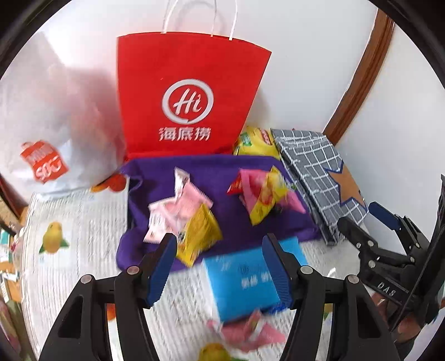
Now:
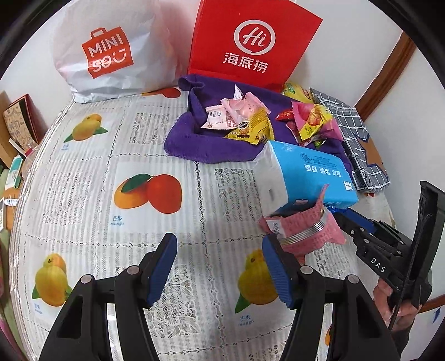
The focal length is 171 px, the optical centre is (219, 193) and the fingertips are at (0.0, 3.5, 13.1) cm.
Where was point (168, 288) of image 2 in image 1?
out of view
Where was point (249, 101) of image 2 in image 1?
[186, 201]
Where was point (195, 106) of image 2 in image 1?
[135, 214]
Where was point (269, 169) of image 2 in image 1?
[207, 290]
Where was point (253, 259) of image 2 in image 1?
[205, 350]
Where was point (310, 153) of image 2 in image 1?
[250, 260]
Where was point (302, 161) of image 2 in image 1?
[239, 276]
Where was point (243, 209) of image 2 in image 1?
[192, 314]
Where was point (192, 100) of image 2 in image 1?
[131, 208]
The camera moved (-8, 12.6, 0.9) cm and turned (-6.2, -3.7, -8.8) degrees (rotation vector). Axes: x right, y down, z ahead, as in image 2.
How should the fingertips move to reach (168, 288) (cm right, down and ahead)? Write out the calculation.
Same point in image 1: out of view, so can't triangulate
Depth by eye ≈ 14.4 cm
Right of the camera ≈ -5.1 cm
Down from the camera ≈ 9.4 cm
Offset = (right, down, depth) - fingertips = (-5.1, 9.4, 14.4) - (0.0, 3.5, 13.1) = (-5.1, 5.9, 1.3) cm
Would the fingertips close on that exact spot? no
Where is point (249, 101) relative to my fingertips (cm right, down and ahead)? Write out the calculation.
Same point in image 1: (186, 201)
Lens distortion: too large to triangulate
Depth by eye ≈ 24.2 cm
Right of the camera ≈ 4.7 cm
Down from the camera ≈ -14.7 cm
Offset = (right, down, depth) - fingertips = (4.7, -14.7, 24.2) - (0.0, 3.5, 13.1) = (4.7, -18.2, 11.1) cm
Would the fingertips close on that exact spot? no
